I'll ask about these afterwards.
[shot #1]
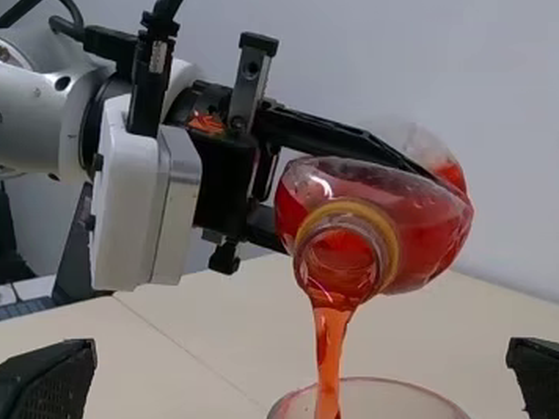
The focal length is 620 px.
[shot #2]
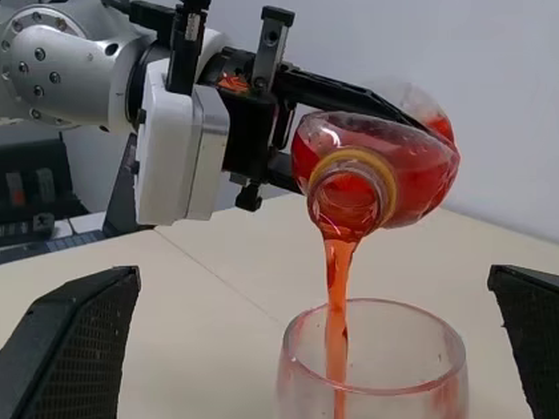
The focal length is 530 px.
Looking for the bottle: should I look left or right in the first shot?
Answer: right
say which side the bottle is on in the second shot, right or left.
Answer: right
